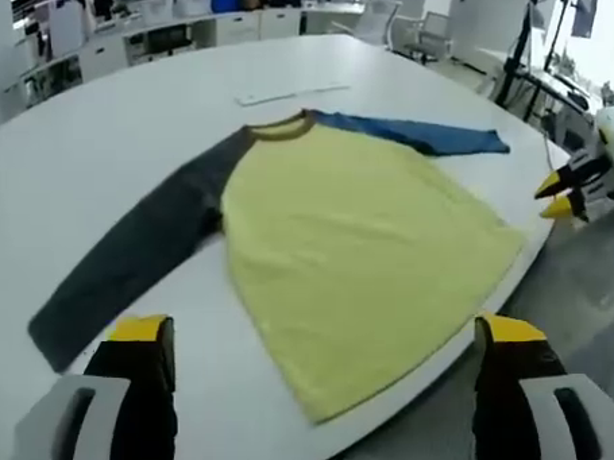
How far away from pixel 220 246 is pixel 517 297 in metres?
0.36

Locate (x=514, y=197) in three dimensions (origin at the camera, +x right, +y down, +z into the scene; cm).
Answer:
(35.9, -4.6, 39.8)

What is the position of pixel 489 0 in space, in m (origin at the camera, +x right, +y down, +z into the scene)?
(2.992, -3.697, 2.806)

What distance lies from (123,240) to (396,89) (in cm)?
70.8

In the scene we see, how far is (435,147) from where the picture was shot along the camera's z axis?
0.47m

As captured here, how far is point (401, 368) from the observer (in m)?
0.23

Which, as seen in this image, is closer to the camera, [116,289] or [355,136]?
[116,289]

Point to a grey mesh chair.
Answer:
(594, 282)

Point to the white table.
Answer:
[41, 188]

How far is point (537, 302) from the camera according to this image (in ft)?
0.88

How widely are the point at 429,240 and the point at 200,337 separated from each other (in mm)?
280

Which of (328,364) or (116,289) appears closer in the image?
(328,364)

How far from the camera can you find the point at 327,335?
9.91 inches

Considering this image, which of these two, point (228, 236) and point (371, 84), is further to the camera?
point (371, 84)

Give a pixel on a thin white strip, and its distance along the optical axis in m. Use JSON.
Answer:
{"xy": [290, 93], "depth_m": 0.597}

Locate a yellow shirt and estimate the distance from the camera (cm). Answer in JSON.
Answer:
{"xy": [351, 235], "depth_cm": 33.2}

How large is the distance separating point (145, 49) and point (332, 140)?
316.5 centimetres

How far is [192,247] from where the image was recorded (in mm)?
309

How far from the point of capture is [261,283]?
0.28 m

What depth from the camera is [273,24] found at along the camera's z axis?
2.01m

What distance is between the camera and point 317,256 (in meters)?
0.31
